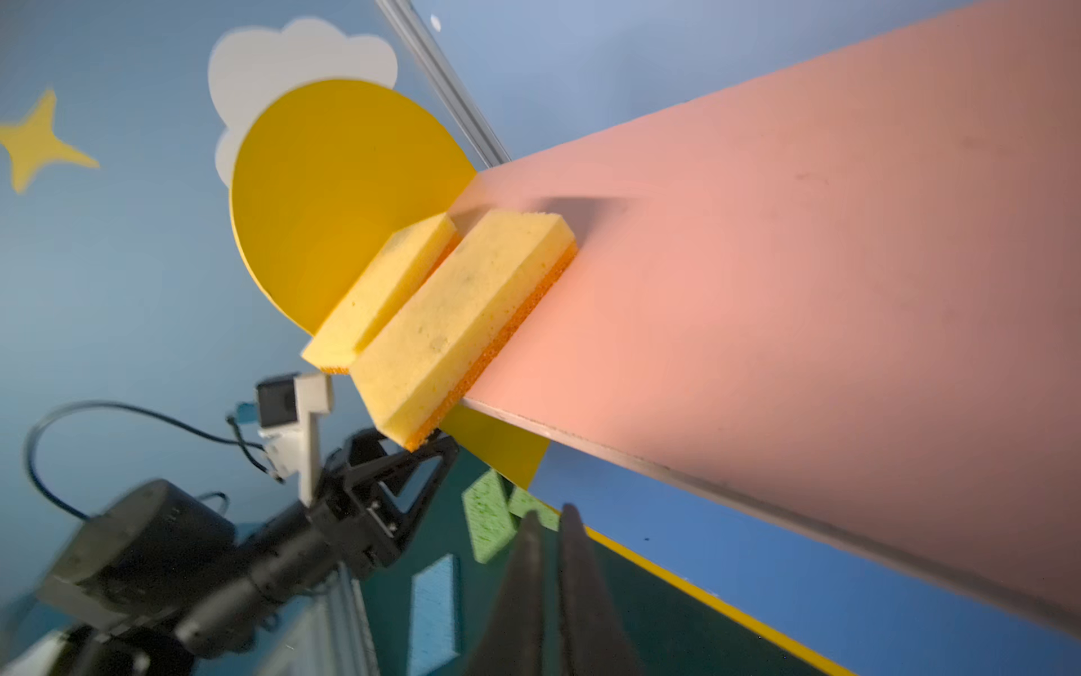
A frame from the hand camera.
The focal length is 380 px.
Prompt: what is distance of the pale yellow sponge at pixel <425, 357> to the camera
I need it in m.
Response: 0.166

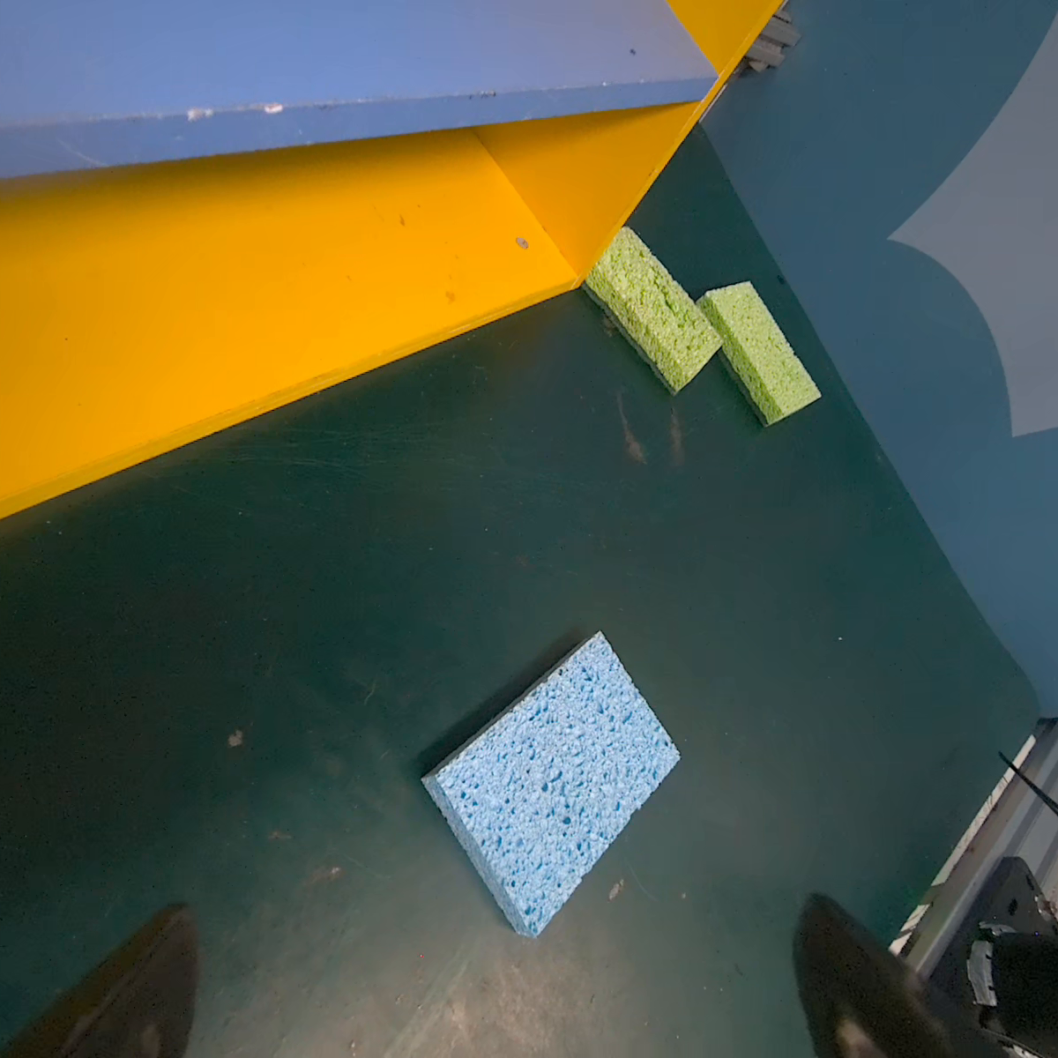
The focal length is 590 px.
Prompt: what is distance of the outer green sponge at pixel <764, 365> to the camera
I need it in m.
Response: 0.477

